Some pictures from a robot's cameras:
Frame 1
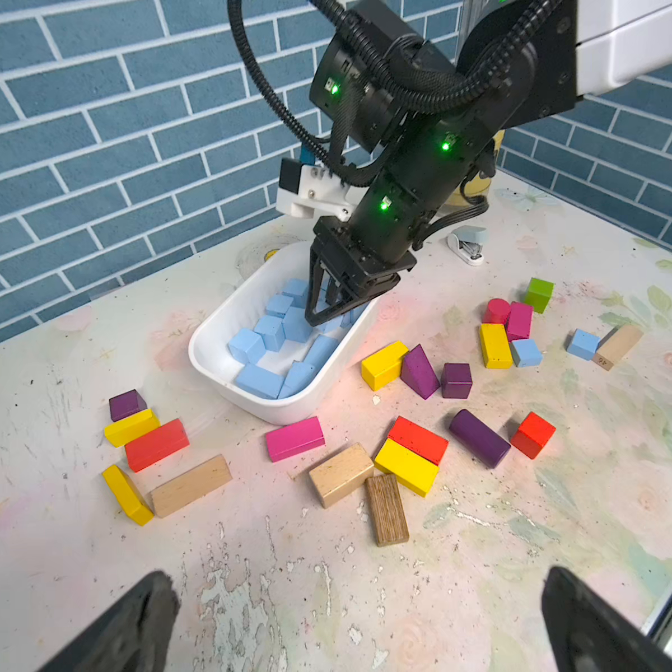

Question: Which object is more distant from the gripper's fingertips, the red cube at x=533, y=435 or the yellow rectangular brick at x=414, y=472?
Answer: red cube

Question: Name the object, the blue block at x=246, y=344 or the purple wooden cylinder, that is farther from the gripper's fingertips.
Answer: blue block

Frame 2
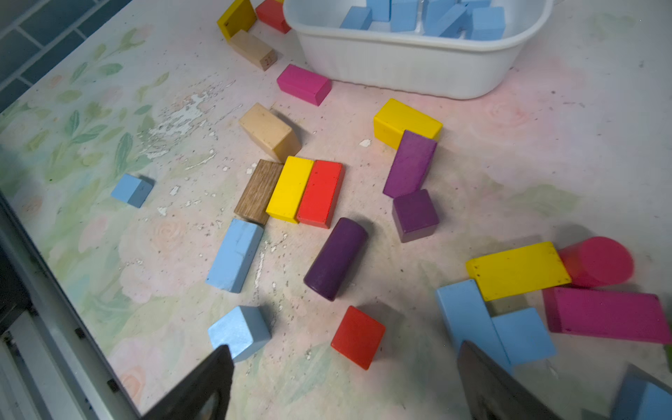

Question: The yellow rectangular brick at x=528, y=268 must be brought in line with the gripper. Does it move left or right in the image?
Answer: left

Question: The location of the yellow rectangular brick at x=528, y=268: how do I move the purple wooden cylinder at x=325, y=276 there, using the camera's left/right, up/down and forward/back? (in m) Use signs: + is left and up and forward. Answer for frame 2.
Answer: (-0.149, 0.008, -0.011)

